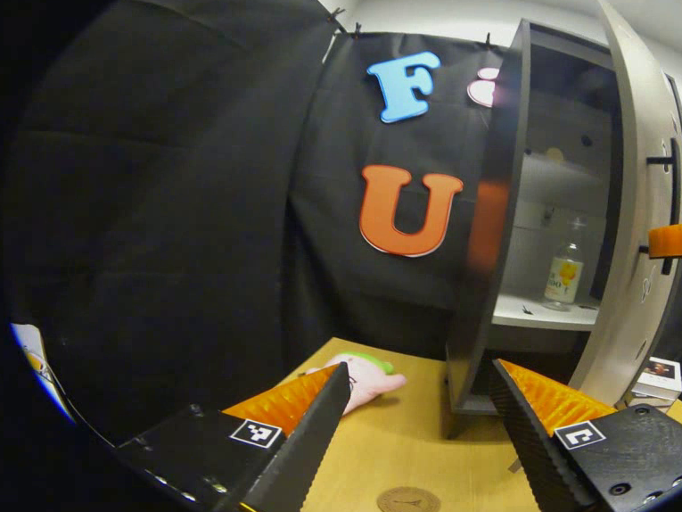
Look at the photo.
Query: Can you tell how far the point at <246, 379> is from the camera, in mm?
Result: 875 millimetres.
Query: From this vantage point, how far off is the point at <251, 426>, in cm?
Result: 8.0 centimetres.
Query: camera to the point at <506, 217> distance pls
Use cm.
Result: 32.6 centimetres.
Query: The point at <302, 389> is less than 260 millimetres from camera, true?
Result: Yep.
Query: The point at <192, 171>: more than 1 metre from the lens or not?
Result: Nope.
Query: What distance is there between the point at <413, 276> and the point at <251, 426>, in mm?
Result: 816 millimetres.
